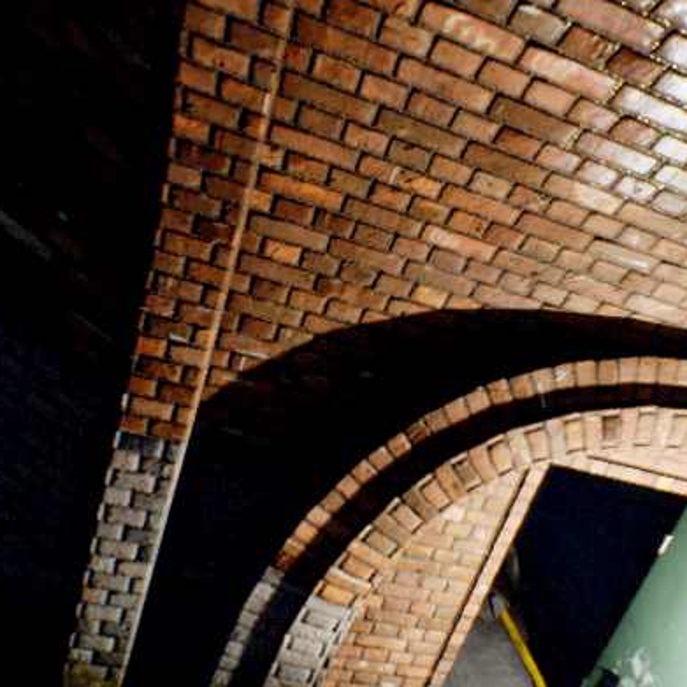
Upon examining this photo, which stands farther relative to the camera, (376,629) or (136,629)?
(376,629)

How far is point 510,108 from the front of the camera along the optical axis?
5.54 ft

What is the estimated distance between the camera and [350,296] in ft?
7.65

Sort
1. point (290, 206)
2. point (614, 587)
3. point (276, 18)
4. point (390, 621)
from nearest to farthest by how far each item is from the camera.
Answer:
point (276, 18) → point (290, 206) → point (390, 621) → point (614, 587)

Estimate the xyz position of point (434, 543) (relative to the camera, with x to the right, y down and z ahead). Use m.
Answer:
(0.53, 1.13, 3.18)

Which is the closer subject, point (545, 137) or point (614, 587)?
point (545, 137)

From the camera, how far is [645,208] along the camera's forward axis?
6.30ft

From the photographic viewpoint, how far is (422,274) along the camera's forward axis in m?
2.26

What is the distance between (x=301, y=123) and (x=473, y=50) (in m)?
0.60

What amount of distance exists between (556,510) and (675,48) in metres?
4.51

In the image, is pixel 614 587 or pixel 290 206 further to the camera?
pixel 614 587

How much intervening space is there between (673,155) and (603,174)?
8.7 inches

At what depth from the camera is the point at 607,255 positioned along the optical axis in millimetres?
2117

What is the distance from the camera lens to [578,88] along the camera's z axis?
5.20 ft

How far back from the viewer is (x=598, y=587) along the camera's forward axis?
14.2 ft

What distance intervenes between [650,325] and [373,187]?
4.56 ft

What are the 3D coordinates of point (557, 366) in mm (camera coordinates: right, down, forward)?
(920, 95, 2315)

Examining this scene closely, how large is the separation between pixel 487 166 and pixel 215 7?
0.96 m

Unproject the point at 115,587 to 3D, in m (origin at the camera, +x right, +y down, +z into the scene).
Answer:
(-1.01, 1.09, 2.69)

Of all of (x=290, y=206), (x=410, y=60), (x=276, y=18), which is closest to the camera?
(x=276, y=18)

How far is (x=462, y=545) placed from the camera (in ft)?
10.5

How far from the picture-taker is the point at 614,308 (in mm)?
2310

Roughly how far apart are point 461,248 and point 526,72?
0.72 metres
